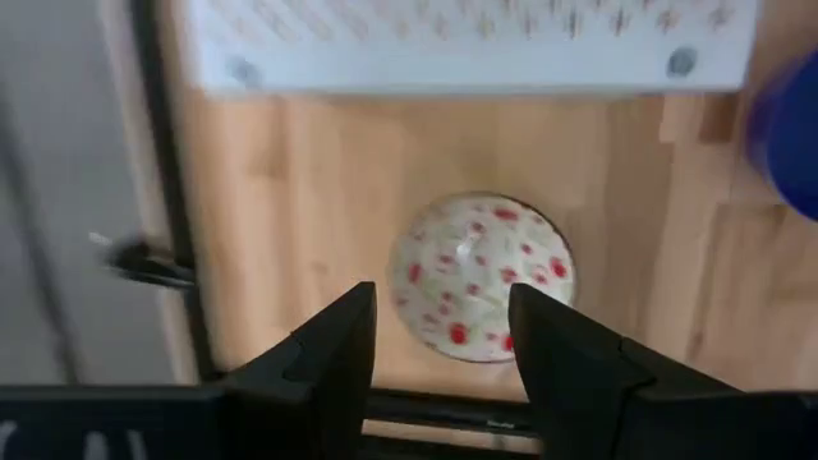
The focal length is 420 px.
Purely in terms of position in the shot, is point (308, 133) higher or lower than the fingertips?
higher
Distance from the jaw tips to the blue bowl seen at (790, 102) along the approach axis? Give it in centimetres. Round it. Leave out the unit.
16
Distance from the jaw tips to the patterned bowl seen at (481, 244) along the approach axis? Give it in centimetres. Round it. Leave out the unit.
20
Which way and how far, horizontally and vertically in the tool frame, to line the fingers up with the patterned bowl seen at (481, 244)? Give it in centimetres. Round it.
right by 4 and down by 6
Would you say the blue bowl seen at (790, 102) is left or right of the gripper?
right
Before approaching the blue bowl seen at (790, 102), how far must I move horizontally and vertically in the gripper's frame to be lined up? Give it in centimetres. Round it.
right by 21 and up by 5
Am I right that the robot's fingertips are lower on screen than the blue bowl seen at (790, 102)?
yes
